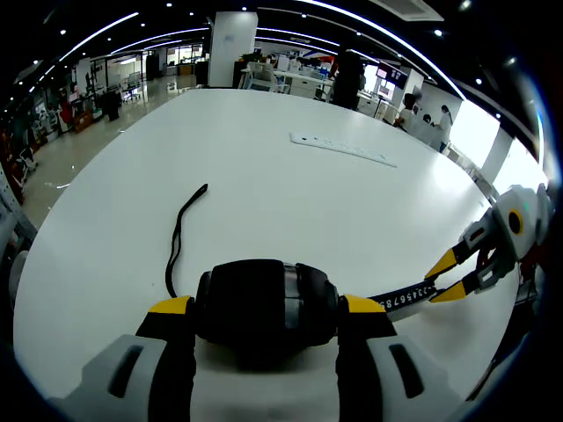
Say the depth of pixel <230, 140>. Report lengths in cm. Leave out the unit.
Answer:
33.3
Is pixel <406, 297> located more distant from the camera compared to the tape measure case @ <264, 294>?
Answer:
Yes
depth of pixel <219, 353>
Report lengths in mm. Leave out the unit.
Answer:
108
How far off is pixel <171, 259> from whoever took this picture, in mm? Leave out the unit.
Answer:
155
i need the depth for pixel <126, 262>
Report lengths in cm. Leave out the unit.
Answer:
14.0
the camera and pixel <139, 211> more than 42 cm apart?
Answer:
No
